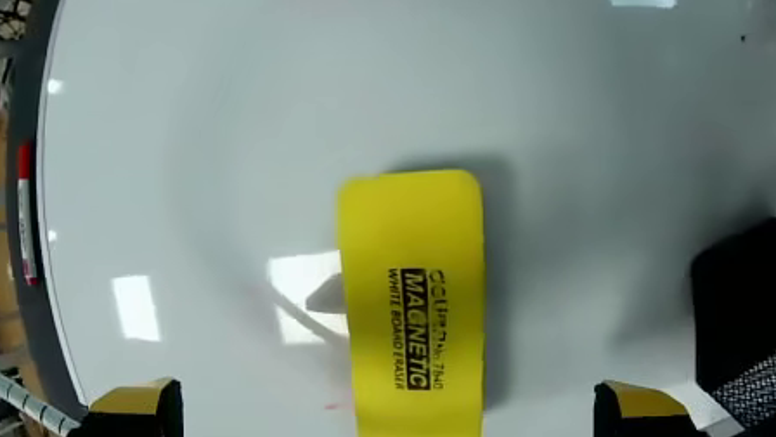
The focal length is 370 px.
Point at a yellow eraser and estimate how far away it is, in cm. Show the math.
Position in the image: (407, 226)
Endpoints: (347, 316), (484, 312)
Apparent span = sqrt((484 - 347)^2 + (316 - 312)^2) = 137 px
Physical span: about 4.7 cm
Distance from the camera = focal length * physical span / apparent span = 370 * 4.7 / 137 = 12.7 cm
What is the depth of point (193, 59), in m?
0.165
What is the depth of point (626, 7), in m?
0.116
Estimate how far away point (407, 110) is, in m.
0.143
